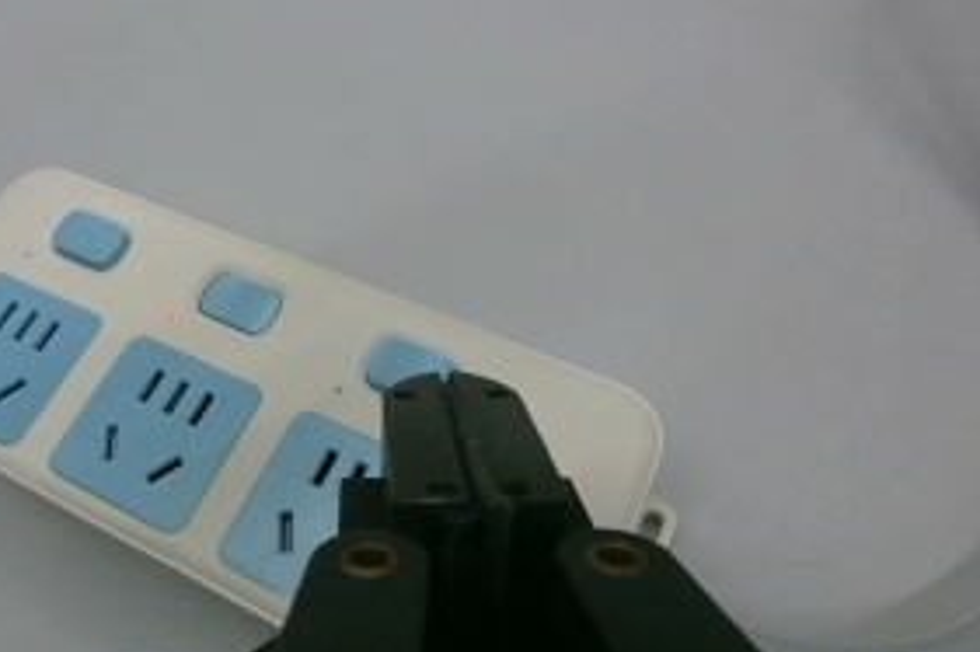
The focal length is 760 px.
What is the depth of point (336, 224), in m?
0.210
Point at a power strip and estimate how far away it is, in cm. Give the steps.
Position in the image: (144, 360)
Endpoints: (202, 580), (321, 270)
Apparent span = sqrt((321 - 202)^2 + (580 - 270)^2) = 332 px
Actual span: about 7.0 cm
Depth = focal length * actual span / apparent span = 760 * 7.0 / 332 = 16.0 cm
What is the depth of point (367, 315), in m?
0.161
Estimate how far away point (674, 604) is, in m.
0.065
